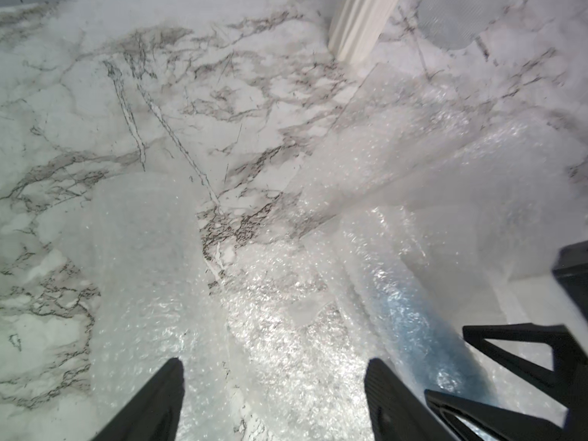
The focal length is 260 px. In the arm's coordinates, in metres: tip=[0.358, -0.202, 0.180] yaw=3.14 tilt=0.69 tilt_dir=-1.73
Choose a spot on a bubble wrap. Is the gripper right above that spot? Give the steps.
Bubble wrap: at (159, 319)
Where the gripper would land: (249, 316)
Gap right in the picture ≈ -0.067 m
Gap up in the picture ≈ 0.007 m
Picture right, in the arm's axes = (cos(yaw), sin(yaw)) = (cos(3.14), sin(3.14)) = (-1.000, 0.002)
Picture up, in the arm's axes = (-sin(yaw), cos(yaw)) = (-0.002, -1.000)
Move = gap right × picture right + gap up × picture up = -0.067 × (-1.000, 0.002) + 0.007 × (-0.002, -1.000) = (0.067, -0.007) m
New position = tip + move = (0.358, -0.202) + (0.067, -0.007) = (0.425, -0.209) m
Length of the move = √(0.067² + (-0.007)²) = 0.067 m
Lined up (within 0.02 m)? 0.067 ≥ 0.02, so no
